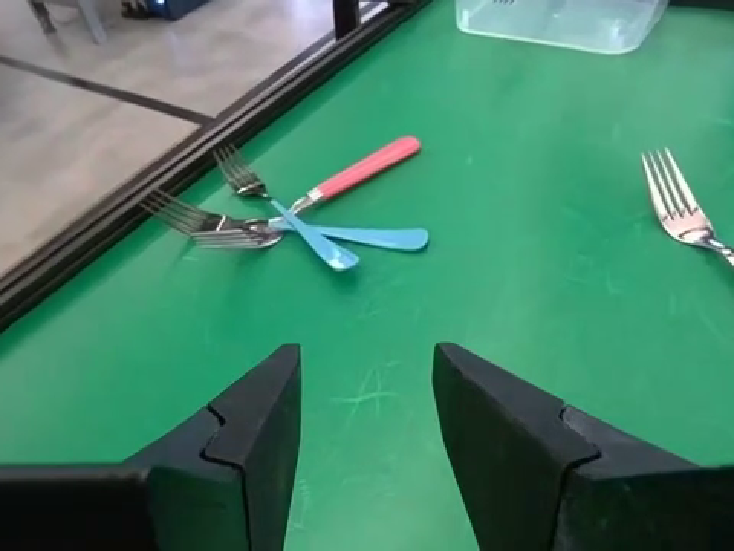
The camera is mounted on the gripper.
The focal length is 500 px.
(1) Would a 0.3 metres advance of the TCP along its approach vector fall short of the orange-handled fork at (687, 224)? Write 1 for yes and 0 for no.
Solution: 0
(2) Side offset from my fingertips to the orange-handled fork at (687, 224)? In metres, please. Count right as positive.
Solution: 0.214
